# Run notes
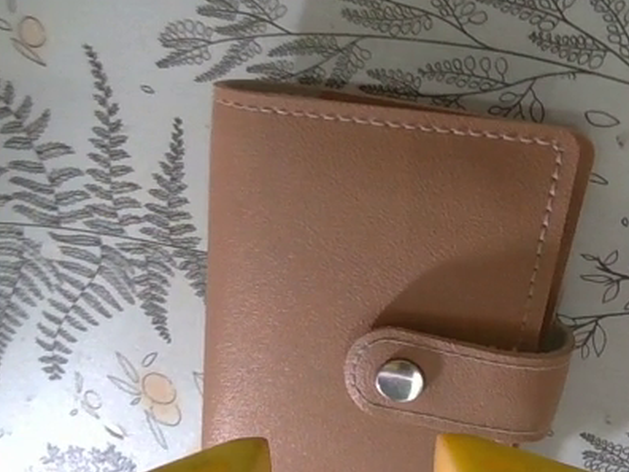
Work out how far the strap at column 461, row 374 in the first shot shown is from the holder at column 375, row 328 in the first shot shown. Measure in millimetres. 20 mm
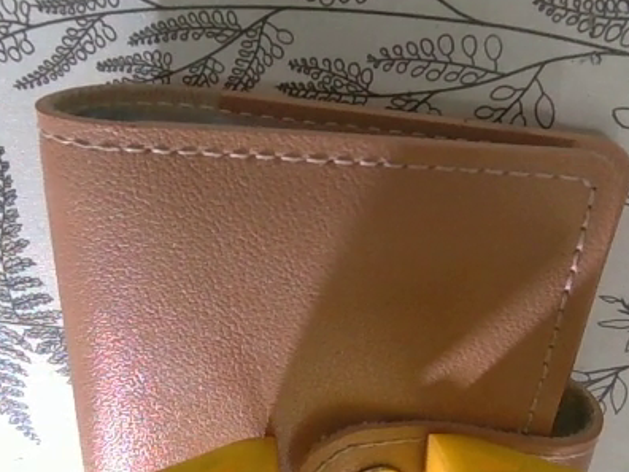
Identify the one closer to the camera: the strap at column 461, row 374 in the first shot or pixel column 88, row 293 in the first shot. the strap at column 461, row 374 in the first shot
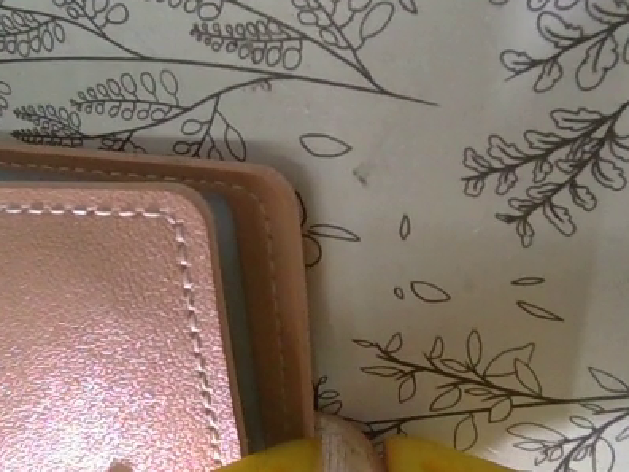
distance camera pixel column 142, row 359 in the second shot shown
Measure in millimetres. 86 mm
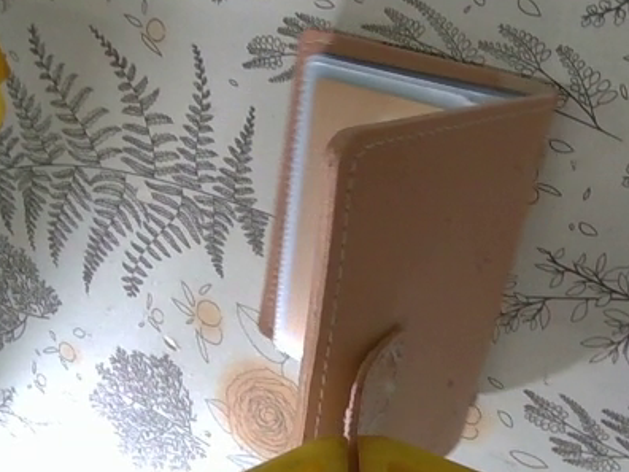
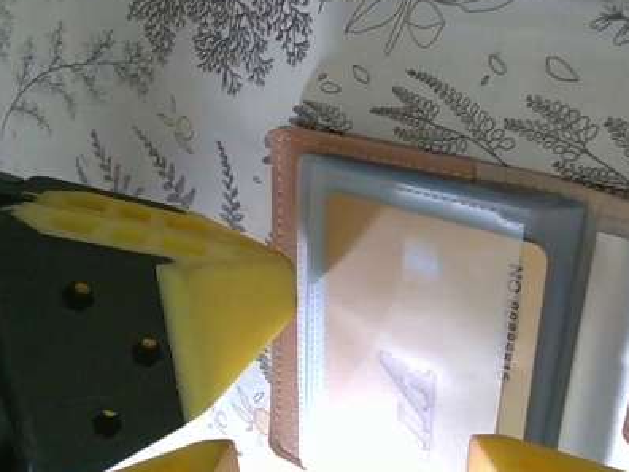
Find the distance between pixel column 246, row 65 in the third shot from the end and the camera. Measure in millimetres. 77 mm
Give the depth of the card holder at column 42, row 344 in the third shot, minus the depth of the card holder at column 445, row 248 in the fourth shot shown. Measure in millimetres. -42 mm
